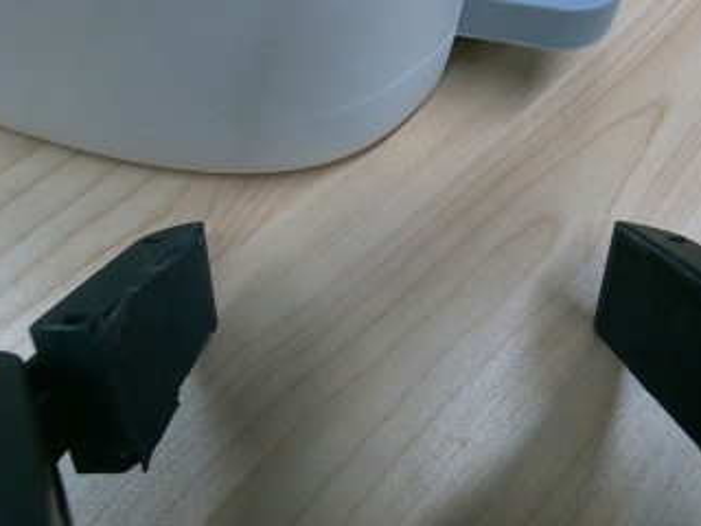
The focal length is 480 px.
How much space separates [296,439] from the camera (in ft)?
0.303

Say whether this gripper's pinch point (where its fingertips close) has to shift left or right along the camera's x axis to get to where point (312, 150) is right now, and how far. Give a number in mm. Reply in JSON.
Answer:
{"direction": "left", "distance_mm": 24}

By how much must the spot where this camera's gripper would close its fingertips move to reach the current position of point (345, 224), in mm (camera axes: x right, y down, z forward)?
(-17, -11, 1)

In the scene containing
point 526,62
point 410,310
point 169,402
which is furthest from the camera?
point 526,62

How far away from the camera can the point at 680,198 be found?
11.2cm

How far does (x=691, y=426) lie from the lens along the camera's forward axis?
71 millimetres

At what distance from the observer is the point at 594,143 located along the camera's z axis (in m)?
0.119

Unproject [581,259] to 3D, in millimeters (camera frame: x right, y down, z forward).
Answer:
(53, -1, 106)

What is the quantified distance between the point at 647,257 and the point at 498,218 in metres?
0.038

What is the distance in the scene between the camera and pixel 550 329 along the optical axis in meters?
0.099

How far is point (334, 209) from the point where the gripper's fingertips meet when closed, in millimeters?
25

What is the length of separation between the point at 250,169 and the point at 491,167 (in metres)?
0.059

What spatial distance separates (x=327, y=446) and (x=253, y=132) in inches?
2.56

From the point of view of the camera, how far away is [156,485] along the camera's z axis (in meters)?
0.090

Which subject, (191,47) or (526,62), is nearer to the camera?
(191,47)

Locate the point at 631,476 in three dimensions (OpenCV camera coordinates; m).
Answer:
(0.053, 0.041, 0.087)

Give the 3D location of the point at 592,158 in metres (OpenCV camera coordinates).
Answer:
(0.061, -0.026, 0.117)

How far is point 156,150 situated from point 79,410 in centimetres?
6.3

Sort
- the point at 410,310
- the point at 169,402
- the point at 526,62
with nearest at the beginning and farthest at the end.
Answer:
the point at 169,402, the point at 410,310, the point at 526,62

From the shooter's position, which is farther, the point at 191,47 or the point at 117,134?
the point at 117,134

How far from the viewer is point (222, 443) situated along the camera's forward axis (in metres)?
0.092

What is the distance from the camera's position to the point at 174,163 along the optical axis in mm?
112

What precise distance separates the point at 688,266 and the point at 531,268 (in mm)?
36

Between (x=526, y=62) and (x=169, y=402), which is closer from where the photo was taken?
(x=169, y=402)

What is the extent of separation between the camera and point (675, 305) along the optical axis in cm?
7.3

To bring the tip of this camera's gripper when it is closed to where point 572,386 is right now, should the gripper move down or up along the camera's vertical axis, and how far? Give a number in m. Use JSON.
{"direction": "down", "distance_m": 0.023}

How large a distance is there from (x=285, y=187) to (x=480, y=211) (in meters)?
0.047
